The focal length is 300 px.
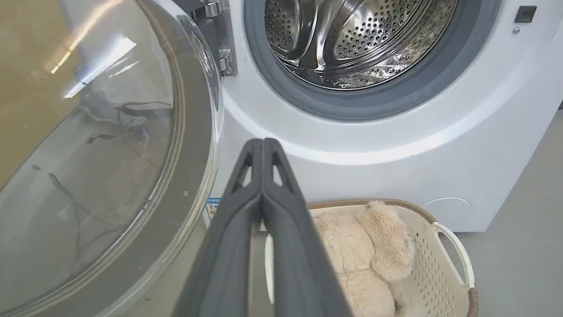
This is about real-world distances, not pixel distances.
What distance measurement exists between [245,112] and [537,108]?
454mm

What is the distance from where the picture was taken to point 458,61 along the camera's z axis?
424mm

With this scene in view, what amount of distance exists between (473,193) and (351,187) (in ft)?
0.767

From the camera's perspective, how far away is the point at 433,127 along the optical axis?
50.0 centimetres

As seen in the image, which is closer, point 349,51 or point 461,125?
point 461,125

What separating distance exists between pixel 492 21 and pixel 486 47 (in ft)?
0.127

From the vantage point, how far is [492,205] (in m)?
0.601

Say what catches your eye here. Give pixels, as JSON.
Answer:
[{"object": "washing machine door", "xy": [34, 132]}, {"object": "white woven basket", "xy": [459, 258]}]

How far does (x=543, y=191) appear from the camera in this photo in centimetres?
76.8

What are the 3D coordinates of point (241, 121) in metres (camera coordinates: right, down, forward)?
(-0.068, -0.060, 0.486)

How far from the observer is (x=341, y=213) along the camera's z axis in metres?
0.558

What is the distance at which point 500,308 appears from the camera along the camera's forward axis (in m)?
0.572

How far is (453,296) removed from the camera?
18.63 inches

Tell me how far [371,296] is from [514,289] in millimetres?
329

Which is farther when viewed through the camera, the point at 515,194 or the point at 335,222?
the point at 515,194

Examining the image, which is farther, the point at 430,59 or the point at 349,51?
the point at 349,51

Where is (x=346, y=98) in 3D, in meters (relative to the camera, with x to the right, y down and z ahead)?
(0.107, -0.099, 0.495)

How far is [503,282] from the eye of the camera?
0.609 metres
